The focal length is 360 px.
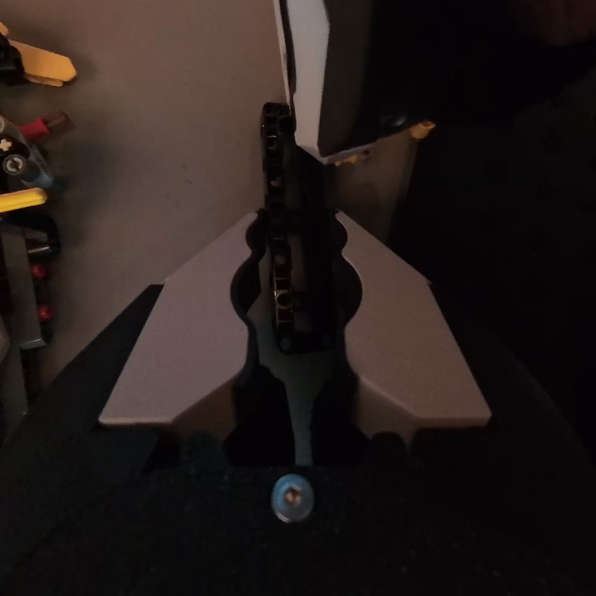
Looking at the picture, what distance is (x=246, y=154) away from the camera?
0.497 ft

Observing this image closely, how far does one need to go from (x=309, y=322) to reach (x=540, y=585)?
104 millimetres

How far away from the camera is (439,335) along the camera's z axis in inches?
3.21

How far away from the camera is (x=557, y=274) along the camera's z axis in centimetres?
14.3

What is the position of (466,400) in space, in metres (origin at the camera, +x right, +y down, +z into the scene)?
(0.031, 0.018, 0.070)

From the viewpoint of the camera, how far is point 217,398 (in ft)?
0.23

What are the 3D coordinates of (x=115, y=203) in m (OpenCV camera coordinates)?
(-0.075, -0.041, 0.146)

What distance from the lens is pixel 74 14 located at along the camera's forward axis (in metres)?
0.14

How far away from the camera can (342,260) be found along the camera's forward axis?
4.14 inches

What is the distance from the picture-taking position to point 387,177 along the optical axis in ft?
0.52

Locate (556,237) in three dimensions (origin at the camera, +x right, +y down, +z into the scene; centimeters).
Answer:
(10.6, -2.6, 14.4)

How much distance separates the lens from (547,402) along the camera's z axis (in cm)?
7.0

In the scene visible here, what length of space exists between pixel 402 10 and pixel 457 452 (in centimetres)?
6.3

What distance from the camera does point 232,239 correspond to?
11.0cm

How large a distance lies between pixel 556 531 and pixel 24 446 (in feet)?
0.27
